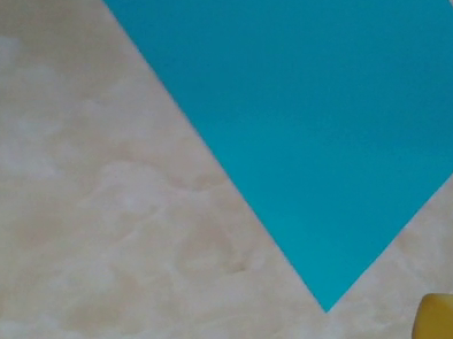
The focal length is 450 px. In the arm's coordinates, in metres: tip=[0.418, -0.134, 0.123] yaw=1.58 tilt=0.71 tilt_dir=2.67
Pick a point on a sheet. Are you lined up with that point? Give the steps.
Sheet: at (313, 66)
Where the gripper would land if lowered vertically: (93, 268)
Error right in the picture ≈ 0.114 m
Error up in the picture ≈ 0.103 m
Picture right, in the arm's axes = (cos(yaw), sin(yaw)) = (cos(1.58), sin(1.58)) = (-0.009, 1.000)
Picture up, in the arm's axes = (-sin(yaw), cos(yaw)) = (-1.000, -0.009)
Move = error right · picture right + error up · picture up = 0.114 · (-0.009, 1.000) + 0.103 · (-1.000, -0.009) = (-0.104, 0.113) m
New position = tip + move = (0.418, -0.134) + (-0.104, 0.113) = (0.314, -0.021) m
Length of the move = √((-0.104)² + 0.113²) = 0.154 m
Lined up (within 0.02 m)? 0.154 ≥ 0.02, so no
